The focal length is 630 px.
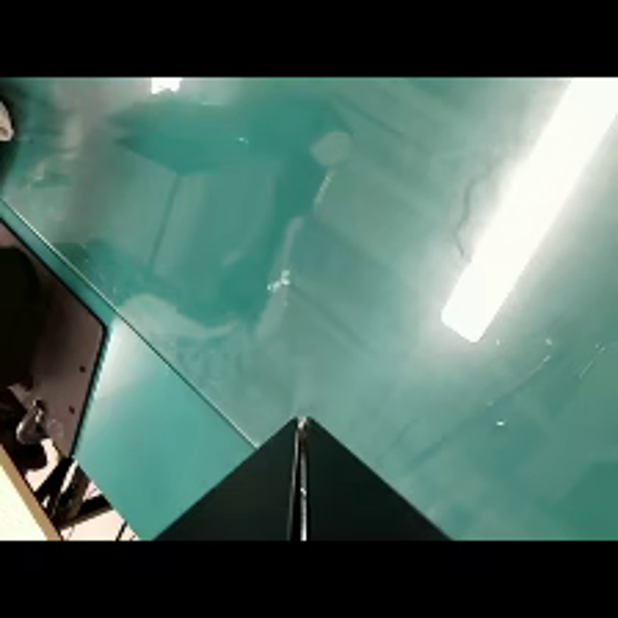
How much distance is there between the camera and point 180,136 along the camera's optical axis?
0.466 m

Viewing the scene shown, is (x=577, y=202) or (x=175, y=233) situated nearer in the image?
(x=577, y=202)

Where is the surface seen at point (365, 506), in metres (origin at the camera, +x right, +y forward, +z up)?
(0.018, 0.114, -0.029)

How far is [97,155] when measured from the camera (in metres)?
0.534

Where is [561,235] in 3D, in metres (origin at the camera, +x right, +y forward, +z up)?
(0.143, 0.309, 0.052)

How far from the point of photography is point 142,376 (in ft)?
1.798

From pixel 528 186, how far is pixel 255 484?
25.3 cm

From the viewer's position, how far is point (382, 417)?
394 millimetres

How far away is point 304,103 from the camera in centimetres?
39.0

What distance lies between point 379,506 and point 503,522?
27.3cm

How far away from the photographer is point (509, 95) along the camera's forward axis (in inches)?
12.29

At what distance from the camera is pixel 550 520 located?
1.105 ft

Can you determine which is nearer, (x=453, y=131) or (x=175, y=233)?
(x=453, y=131)

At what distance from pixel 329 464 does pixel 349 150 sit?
0.282 m

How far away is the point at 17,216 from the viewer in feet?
2.078

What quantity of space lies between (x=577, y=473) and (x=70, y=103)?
0.480m

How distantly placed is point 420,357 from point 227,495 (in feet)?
0.878

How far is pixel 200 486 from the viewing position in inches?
20.65

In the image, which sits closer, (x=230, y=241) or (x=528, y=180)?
(x=528, y=180)

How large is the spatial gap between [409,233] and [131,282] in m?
0.264

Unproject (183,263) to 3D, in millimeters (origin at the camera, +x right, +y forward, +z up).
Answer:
(-66, 489, 62)
